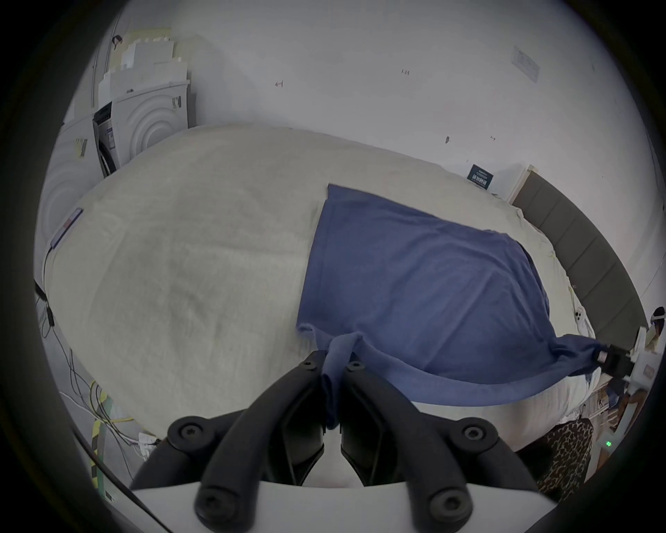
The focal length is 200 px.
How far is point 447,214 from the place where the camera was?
1.552 ft

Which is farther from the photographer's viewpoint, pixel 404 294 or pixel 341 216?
pixel 341 216

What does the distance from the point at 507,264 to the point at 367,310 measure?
425 mm

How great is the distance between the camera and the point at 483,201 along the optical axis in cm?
68.6

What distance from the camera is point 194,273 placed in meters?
0.218

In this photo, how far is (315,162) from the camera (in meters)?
0.511

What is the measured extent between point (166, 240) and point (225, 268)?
5.36 inches

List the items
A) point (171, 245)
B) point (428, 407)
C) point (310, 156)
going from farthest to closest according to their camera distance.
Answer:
point (310, 156) > point (171, 245) > point (428, 407)

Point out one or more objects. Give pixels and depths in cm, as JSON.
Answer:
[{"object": "cloth", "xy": [413, 281], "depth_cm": 28.5}]

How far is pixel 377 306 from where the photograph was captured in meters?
0.245

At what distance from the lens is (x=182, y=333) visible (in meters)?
0.168

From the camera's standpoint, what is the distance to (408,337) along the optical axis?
22.4 centimetres

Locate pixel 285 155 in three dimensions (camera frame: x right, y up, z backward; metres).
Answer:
(-0.143, 0.332, -0.516)

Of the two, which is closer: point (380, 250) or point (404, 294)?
point (404, 294)

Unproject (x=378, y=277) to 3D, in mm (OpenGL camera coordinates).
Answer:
(64, -15, -275)

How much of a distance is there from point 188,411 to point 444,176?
1105 millimetres

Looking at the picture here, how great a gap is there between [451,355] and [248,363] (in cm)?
24.6

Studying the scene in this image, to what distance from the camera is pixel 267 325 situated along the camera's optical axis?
201mm
